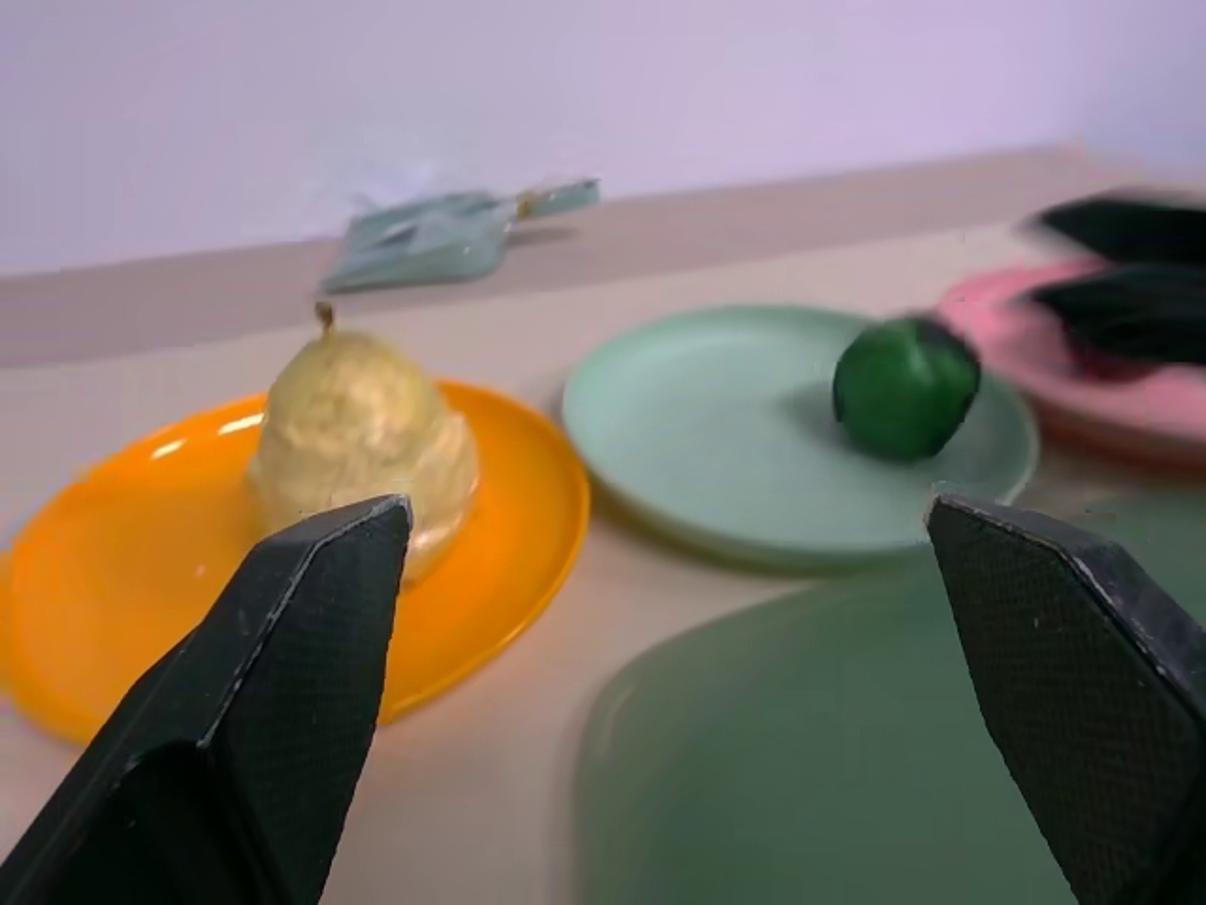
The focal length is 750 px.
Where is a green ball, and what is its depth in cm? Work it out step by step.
Pixel: (907, 378)
Opposite edges: (868, 451), (937, 323)
Size in pixels = √((937 − 868)² + (451 − 323)²) = 145 px
Physical size ≈ 5.7 cm
Depth = focal length × physical size ÷ size in pixels = 750 × 5.7 ÷ 145 = 29.5 cm
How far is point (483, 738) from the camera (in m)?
0.21
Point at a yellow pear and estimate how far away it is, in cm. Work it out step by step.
Pixel: (358, 425)
Opposite edges: (268, 399), (468, 513)
Size in pixels = √((468 − 268)² + (513 − 399)²) = 230 px
Physical size ≈ 7.4 cm
Depth = focal length × physical size ÷ size in pixels = 750 × 7.4 ÷ 230 = 24.1 cm
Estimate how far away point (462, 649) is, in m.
0.22
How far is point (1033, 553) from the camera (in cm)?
7.6
